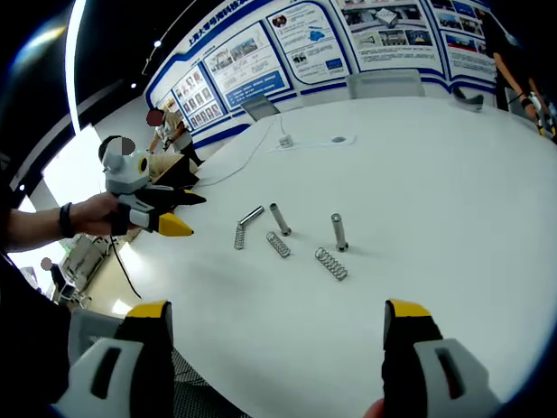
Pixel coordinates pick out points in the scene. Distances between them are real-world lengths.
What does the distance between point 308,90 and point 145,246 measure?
2253 millimetres

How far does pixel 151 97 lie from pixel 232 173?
4.580 metres

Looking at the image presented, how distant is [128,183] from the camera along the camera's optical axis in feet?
0.698

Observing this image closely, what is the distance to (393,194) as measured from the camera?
10.54 inches

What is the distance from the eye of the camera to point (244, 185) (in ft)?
1.622

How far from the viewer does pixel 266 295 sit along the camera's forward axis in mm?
225

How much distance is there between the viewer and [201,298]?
0.256 m

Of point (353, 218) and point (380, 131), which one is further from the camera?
point (380, 131)

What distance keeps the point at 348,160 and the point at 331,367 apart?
1.274 feet

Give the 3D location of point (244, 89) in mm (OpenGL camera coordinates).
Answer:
(-483, 1687, -2272)

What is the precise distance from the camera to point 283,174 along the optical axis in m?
0.454

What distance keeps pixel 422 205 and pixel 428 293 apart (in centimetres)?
14.1

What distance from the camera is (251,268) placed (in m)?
0.270

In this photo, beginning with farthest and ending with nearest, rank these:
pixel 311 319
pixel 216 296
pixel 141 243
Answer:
pixel 141 243 > pixel 216 296 > pixel 311 319

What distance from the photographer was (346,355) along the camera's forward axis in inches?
5.30

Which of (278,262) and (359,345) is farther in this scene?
(278,262)

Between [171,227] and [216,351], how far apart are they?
168mm

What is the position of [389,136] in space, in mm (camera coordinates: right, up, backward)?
(292, 193, -413)

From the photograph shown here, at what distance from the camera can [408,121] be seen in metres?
0.450

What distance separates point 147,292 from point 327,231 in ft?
1.268

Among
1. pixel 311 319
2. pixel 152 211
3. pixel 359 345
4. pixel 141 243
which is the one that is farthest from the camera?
pixel 141 243

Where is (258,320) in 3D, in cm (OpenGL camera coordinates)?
(-2.4, -13.4, -20.1)

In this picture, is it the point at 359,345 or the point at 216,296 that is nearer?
the point at 359,345
